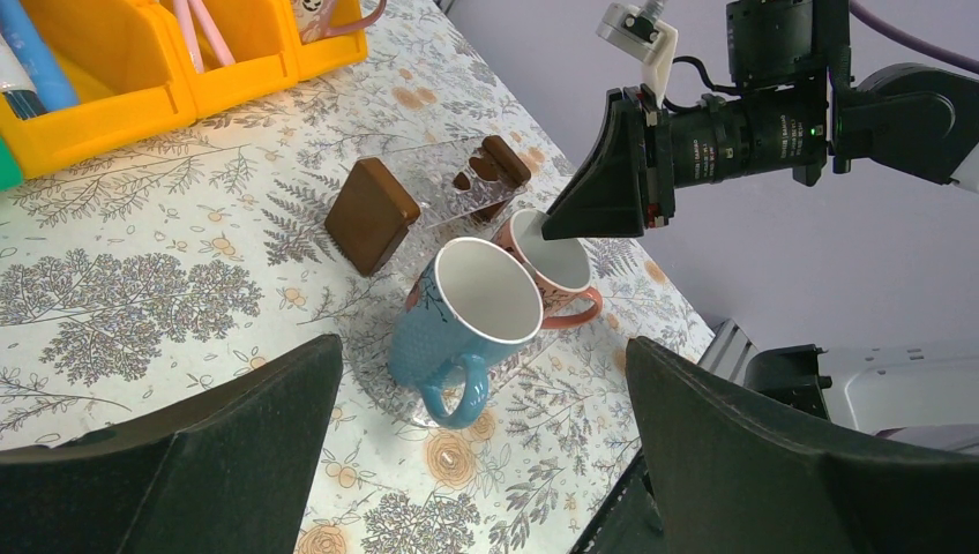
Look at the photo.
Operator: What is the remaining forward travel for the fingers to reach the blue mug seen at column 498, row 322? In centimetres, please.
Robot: 12.3 centimetres
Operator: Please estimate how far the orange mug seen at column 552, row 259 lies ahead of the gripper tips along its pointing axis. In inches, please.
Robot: 7.9 inches
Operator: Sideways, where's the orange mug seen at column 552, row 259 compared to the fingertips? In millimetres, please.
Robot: 52 millimetres right
